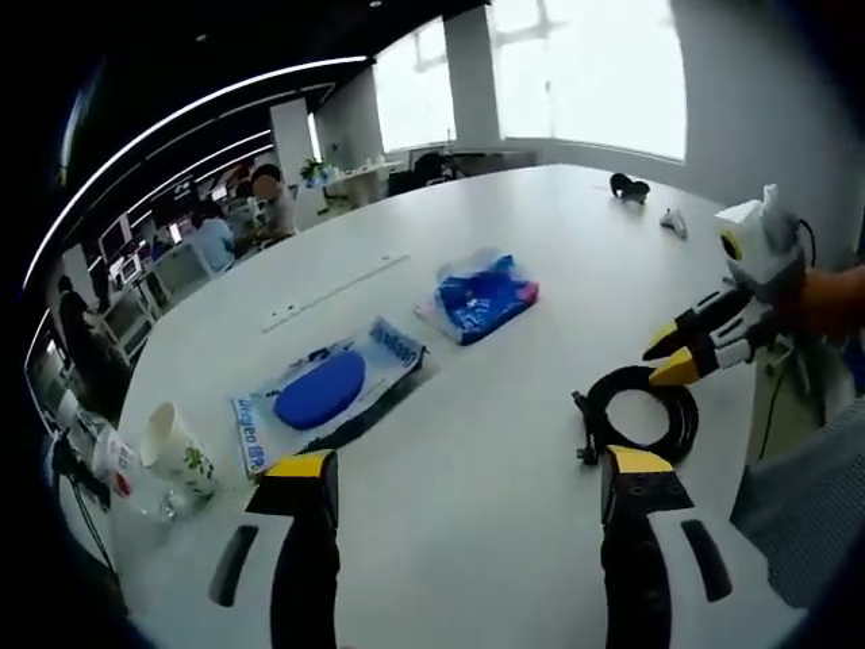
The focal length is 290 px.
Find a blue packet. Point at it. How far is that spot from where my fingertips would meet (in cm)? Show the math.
Where the fingertips would meet: at (454, 444), depth ≈ 12.4 cm
Blue packet: at (480, 298), depth ≈ 34.6 cm
Ahead = object depth - fingertip depth = 34.6 - 12.4 = 22.2 cm
Right of the fingertips ≈ 2.8 cm
Down from the fingertips ≈ -9.4 cm
Distance = sqrt(ahead^2 + right^2 + down^2) = sqrt(22.2^2 + 2.8^2 + (-9.4)^2) = 24.3 cm
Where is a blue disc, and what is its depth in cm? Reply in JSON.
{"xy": [322, 395], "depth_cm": 24.8}
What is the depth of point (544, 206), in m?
0.70
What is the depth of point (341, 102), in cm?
365.2
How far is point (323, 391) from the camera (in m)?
0.25
